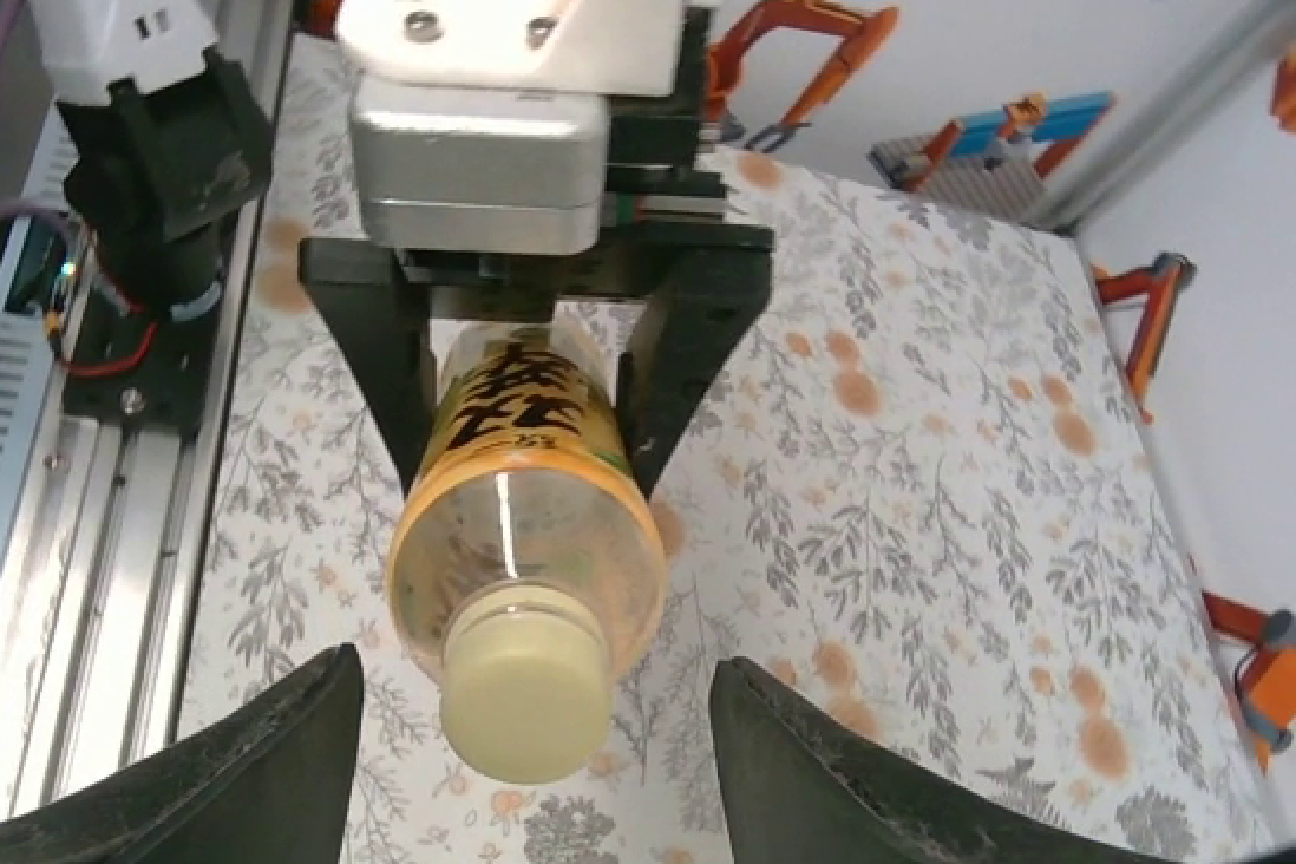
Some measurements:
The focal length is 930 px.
Prompt: Does the yellow cap near (527, 690) stay within the width that fits between gripper fingers opened to 0.5 in? Format: JSON
Response: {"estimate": false}

Prompt: Which is it in the photo: is the yellow cap near (527, 690) up or down from the amber-yellow bottle? Format: JSON
Response: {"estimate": "down"}

